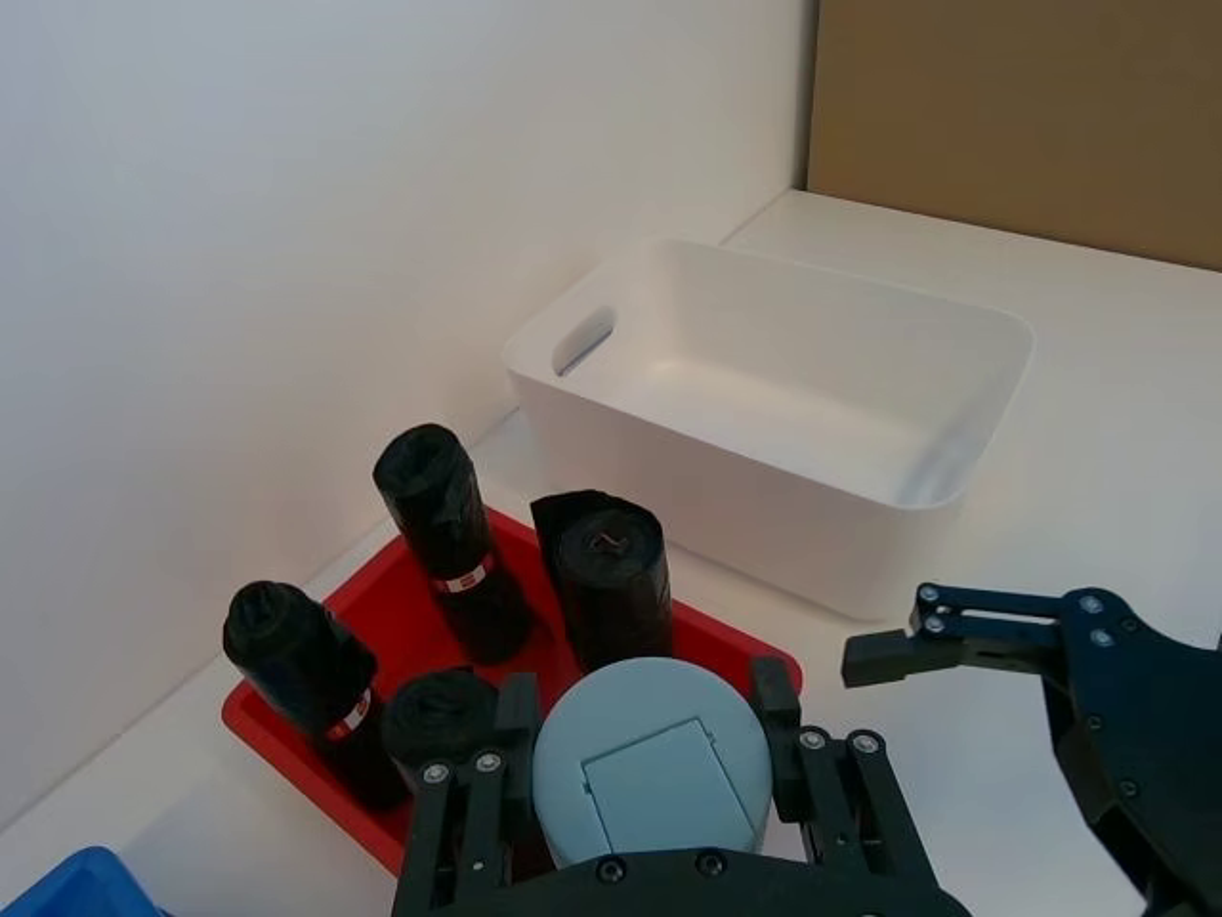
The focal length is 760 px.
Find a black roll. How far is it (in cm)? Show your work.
Location: (600, 543)
Edges: (555, 587), (665, 563)
Size in pixels = √((665 − 555)² + (587 − 563)²) = 113 px
Actual size ≈ 4.6 cm
Distance from the camera = focal length × actual size ÷ size in pixels = 760 × 4.6 ÷ 113 = 30.9 cm
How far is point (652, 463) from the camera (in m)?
0.457
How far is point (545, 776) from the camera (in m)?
0.163
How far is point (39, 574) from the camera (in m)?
0.379
